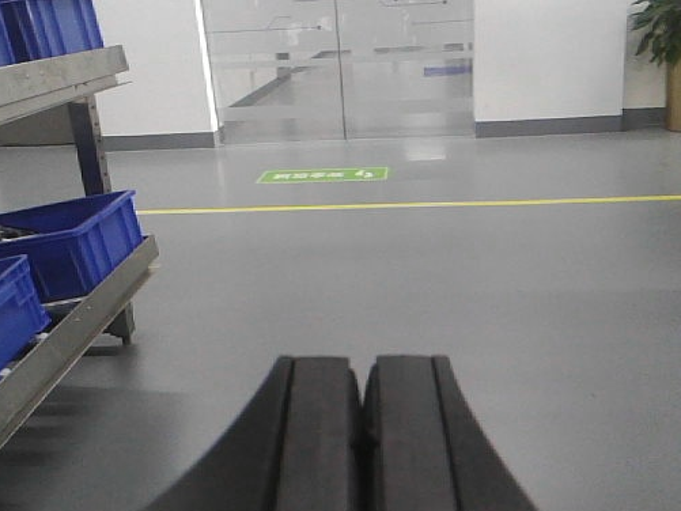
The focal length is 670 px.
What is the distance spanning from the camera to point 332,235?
287.9 cm

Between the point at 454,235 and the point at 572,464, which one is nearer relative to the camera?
the point at 572,464

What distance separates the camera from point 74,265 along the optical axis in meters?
1.612

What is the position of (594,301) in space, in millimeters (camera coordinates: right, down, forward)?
(805, 143, 2145)

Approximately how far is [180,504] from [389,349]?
189.3cm

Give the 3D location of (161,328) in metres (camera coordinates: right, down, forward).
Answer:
(-0.574, 0.231, 2.194)

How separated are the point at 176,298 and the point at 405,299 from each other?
809 mm

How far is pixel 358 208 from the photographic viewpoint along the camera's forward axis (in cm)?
320.3

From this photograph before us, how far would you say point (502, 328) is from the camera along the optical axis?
2028 mm

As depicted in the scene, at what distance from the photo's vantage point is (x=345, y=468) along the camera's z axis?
93 millimetres

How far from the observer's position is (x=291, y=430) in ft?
0.327

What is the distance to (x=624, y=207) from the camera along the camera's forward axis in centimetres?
293.7

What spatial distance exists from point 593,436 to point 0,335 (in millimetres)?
1259

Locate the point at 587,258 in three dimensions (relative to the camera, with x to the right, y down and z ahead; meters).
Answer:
(0.899, 0.011, 2.451)

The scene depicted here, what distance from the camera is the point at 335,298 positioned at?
7.534 feet

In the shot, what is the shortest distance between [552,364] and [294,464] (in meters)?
1.841

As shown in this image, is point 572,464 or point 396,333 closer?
point 572,464

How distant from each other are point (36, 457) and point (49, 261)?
0.459 m

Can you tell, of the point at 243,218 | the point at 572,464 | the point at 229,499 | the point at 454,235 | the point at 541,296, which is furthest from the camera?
the point at 243,218

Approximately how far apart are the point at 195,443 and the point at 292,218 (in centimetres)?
163.1

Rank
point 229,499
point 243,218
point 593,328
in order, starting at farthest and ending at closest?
point 243,218 → point 593,328 → point 229,499

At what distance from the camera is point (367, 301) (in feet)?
7.438

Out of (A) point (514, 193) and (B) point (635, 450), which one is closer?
(B) point (635, 450)
